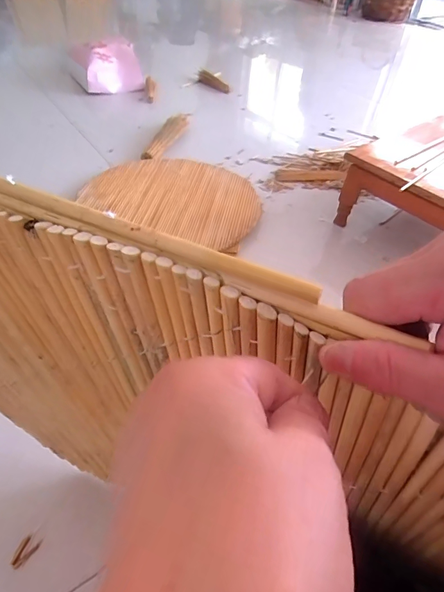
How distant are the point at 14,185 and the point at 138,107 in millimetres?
1923

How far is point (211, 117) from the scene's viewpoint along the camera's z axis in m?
2.095

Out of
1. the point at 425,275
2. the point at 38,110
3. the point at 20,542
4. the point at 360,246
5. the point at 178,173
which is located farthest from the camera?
the point at 38,110

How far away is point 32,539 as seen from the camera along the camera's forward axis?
0.580 meters

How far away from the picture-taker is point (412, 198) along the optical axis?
0.989 metres

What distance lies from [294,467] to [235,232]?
3.451 feet

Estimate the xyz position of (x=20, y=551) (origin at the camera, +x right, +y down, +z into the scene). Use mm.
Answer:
(-301, 380, 568)

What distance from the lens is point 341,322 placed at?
6.28 inches

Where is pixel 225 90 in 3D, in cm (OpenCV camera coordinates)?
(1.9, -108.2, 201.0)

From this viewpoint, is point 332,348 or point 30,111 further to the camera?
point 30,111

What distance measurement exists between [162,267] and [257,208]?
3.640 ft

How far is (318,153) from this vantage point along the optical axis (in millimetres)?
1594

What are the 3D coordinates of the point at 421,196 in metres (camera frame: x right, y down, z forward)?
(0.510, -0.255, 0.975)

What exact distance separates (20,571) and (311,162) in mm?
1490

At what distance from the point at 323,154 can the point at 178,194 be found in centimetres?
71.8

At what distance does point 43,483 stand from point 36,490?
0.046 ft

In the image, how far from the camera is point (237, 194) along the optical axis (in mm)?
1241

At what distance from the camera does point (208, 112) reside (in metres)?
2.075

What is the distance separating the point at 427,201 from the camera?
975 mm

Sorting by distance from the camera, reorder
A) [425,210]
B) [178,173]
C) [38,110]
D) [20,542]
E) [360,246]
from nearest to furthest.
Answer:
1. [20,542]
2. [425,210]
3. [360,246]
4. [178,173]
5. [38,110]

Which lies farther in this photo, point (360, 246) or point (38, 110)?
point (38, 110)

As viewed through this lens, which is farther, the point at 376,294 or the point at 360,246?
the point at 360,246

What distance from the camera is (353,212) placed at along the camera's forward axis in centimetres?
139.1
